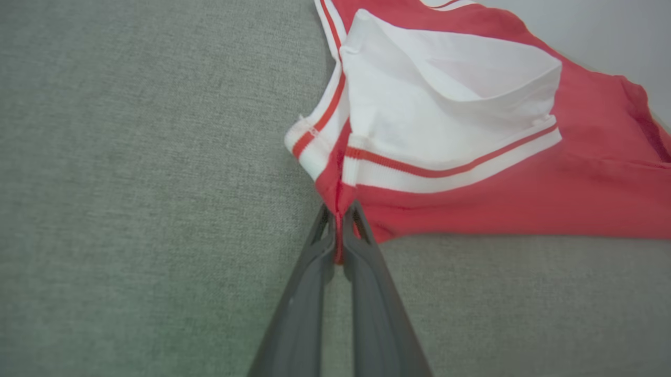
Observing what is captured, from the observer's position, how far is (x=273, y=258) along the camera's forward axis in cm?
11.1

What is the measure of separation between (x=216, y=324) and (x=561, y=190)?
0.22 m

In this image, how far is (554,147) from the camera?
0.548 ft

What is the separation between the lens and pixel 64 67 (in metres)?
0.11

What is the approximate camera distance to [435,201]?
0.442 ft

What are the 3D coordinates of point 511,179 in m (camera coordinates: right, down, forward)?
(0.107, -0.012, 0.153)

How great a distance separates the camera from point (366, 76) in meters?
0.15

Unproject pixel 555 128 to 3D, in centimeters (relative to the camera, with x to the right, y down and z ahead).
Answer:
(14.9, -4.9, 16.7)

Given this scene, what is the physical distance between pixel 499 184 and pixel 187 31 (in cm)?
20.2

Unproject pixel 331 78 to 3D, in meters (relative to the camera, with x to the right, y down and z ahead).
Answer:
(-0.003, -0.073, 0.153)

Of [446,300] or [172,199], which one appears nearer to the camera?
[172,199]

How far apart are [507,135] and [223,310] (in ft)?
0.62

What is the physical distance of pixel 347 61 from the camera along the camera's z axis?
152 mm

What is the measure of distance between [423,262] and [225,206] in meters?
0.10

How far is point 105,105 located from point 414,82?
165mm

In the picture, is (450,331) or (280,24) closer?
(450,331)

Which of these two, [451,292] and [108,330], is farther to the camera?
[451,292]

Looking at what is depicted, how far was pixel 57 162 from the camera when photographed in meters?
0.10

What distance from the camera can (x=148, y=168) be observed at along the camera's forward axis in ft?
0.35

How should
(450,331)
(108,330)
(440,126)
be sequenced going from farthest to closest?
1. (440,126)
2. (450,331)
3. (108,330)

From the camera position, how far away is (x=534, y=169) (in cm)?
16.1

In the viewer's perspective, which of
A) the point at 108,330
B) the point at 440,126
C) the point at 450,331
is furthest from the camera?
the point at 440,126

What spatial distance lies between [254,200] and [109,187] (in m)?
0.06
